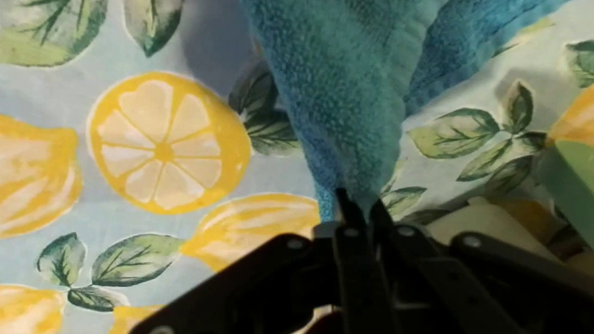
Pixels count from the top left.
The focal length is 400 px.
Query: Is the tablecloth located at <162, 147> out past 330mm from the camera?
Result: No.
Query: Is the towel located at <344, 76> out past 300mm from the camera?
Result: No.
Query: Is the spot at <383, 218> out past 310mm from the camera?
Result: No.
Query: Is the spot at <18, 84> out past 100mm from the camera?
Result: Yes.
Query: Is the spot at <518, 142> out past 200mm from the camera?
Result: Yes.
